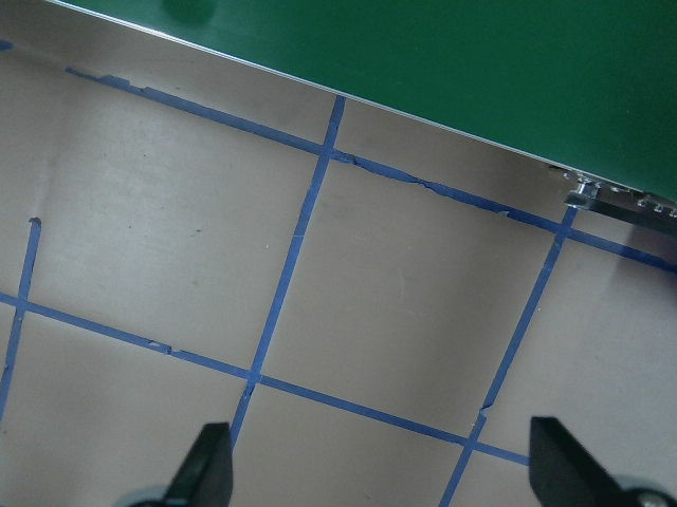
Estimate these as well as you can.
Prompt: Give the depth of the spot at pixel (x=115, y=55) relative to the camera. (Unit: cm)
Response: I'd say 44.6 cm.

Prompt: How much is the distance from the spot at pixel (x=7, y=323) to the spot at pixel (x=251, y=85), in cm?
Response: Just about 34.8 cm.

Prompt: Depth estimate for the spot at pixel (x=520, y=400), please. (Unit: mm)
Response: 508 mm, roughly.

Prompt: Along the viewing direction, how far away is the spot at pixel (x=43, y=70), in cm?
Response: About 45.0 cm.

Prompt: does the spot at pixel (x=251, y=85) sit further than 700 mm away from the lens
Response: No

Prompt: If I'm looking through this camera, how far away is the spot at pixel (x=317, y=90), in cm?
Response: It's about 44.9 cm away.

